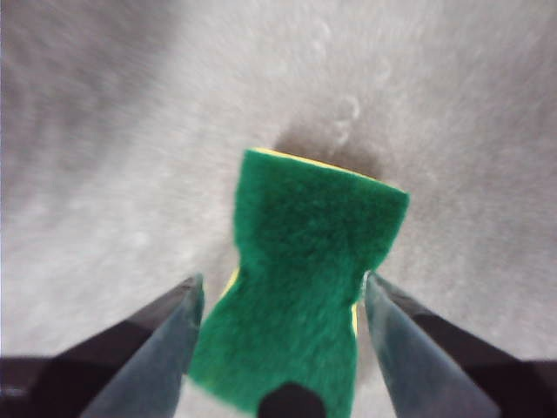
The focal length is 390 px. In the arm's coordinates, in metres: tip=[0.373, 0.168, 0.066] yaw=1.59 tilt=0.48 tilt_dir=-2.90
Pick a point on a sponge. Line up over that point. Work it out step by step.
Sponge: at (316, 224)
Going straight down, the gripper lands at: (290, 278)
Error right in the image ≈ 0.010 m
Error up in the image ≈ 0.022 m
Image right, in the arm's axes = (cos(yaw), sin(yaw)) = (cos(1.59), sin(1.59)) = (-0.019, 1.000)
Image up, in the arm's axes = (-sin(yaw), cos(yaw)) = (-1.000, -0.019)
Move = error right * image right + error up * image up = 0.010 * (-0.019, 1.000) + 0.022 * (-1.000, -0.019) = (-0.022, 0.010) m
Goal = tip + move = (0.373, 0.168) + (-0.022, 0.010) = (0.351, 0.178) m
Length of the move = sqrt((-0.022)^2 + 0.010^2) = 0.024 m
Lined up before moving (within 0.02 m)? 0.024 >= 0.02, so no
